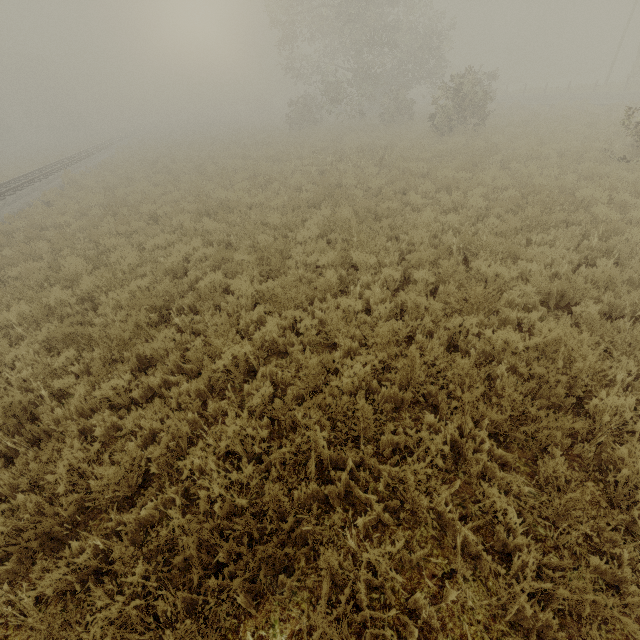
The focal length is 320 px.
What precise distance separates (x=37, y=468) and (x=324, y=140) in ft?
78.2

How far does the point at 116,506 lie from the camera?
3578mm

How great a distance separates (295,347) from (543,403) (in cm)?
338

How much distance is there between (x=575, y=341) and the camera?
4012 millimetres

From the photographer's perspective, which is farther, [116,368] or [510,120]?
[510,120]

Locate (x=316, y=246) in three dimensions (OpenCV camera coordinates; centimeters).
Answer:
(-8, -173, 754)

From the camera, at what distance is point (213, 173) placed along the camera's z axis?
16.2 metres

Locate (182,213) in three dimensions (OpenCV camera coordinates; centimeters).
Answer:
(-498, -386, 1159)

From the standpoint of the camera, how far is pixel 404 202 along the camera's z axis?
34.0 ft

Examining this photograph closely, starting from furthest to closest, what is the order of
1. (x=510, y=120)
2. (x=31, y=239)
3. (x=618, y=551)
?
1. (x=510, y=120)
2. (x=31, y=239)
3. (x=618, y=551)

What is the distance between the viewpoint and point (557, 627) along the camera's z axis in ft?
7.29

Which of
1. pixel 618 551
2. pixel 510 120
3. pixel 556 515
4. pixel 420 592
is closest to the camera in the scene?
pixel 618 551

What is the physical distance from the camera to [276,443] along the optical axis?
3.79 meters

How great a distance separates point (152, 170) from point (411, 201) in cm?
1623

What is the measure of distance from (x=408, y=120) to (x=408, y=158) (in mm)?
13120

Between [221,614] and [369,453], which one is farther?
[369,453]

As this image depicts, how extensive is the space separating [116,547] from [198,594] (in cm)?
84

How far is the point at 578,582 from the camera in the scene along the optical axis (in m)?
2.49

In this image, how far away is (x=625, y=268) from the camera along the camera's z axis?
20.1 feet

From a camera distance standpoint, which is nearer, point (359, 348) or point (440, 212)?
point (359, 348)
